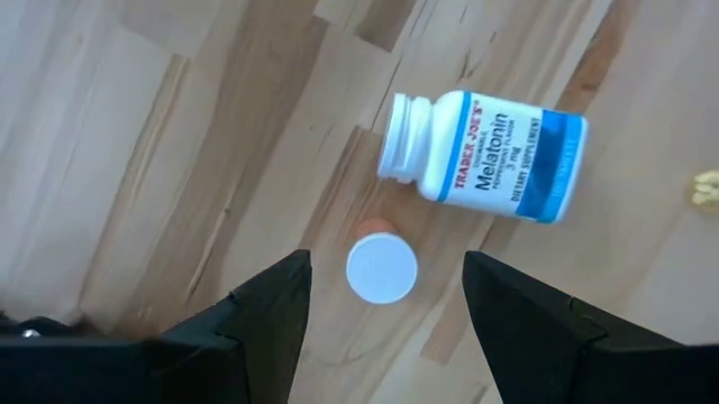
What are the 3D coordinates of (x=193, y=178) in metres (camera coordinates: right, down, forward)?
(-0.088, -0.014, 0.190)

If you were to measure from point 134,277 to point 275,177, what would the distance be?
96 mm

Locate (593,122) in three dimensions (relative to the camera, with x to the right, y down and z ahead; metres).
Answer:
(0.119, -0.042, 0.185)

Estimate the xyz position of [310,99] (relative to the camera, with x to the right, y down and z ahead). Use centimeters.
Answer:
(-2.6, -5.4, 18.5)

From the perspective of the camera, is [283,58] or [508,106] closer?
[508,106]

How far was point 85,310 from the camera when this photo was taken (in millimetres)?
198

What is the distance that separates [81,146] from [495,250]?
0.737ft

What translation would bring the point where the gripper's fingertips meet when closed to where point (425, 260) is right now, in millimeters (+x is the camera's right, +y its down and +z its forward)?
(24, 11, 85)

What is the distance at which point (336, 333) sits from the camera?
200mm

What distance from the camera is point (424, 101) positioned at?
0.155 metres

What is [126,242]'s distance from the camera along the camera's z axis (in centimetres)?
19.4

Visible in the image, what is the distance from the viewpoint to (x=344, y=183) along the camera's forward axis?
19.0cm

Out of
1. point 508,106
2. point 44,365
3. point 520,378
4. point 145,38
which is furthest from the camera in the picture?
point 145,38

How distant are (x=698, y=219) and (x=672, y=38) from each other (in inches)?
3.72

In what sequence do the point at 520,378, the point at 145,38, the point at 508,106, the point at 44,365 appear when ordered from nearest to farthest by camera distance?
1. the point at 44,365
2. the point at 520,378
3. the point at 508,106
4. the point at 145,38

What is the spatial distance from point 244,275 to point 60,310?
0.105 metres

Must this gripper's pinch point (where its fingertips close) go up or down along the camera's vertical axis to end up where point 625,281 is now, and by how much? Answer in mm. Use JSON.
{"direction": "down", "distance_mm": 22}

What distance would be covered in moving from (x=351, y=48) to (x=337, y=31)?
0.011 meters

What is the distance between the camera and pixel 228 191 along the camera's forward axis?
0.625 feet

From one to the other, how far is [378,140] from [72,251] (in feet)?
0.574

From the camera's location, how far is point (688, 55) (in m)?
0.181

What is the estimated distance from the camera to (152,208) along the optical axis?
19.2 cm

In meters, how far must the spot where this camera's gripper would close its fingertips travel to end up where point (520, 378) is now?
0.044

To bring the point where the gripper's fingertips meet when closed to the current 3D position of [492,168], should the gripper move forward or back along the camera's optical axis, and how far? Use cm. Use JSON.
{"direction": "forward", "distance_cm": 4.0}

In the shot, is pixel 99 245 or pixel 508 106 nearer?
pixel 508 106

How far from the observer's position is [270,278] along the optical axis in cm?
8.3

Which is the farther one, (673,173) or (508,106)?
(673,173)
